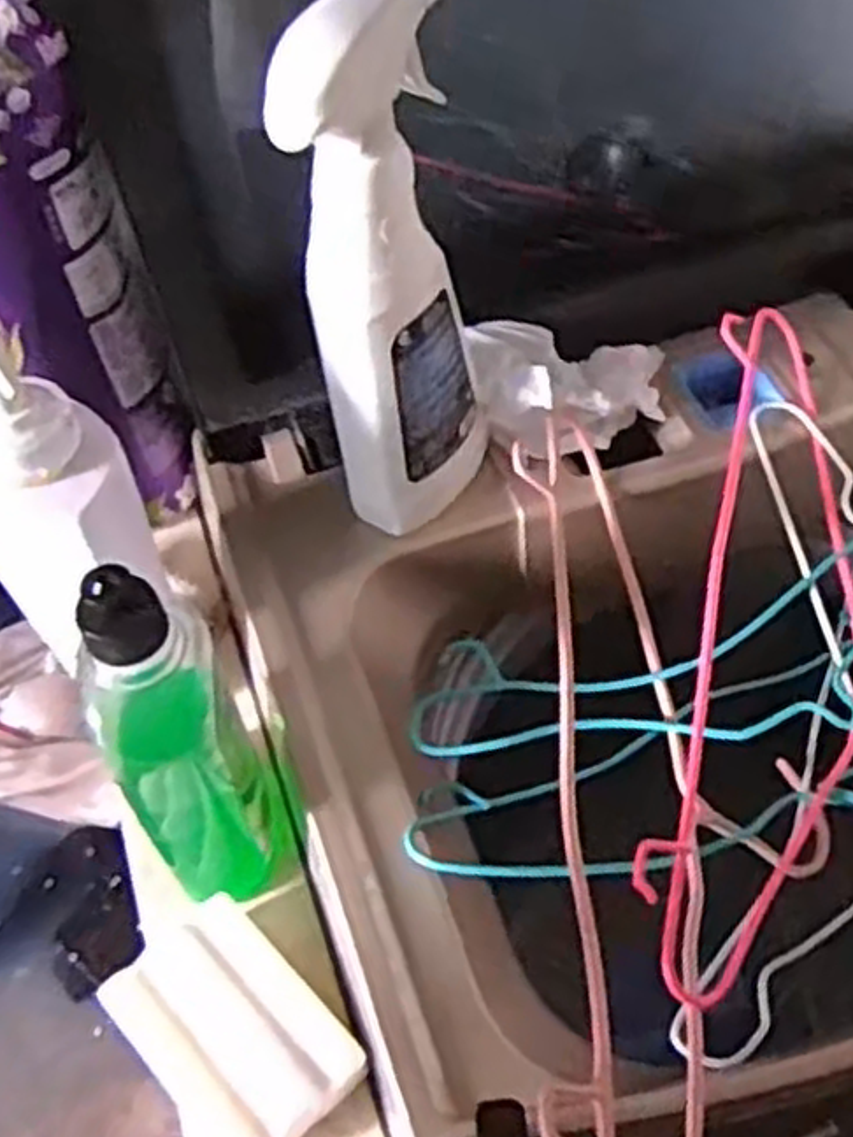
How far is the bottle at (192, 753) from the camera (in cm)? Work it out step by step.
Edges: (99, 564), (252, 899)
True size ≈ 15.3 cm
Size in the image = √((252 − 99)² + (899 − 564)²) = 368 px
Focal length ≈ 1160 px
Distance from the camera = focal length × true size ÷ size in the image = 1160 × 15.3 ÷ 368 = 48.2 cm
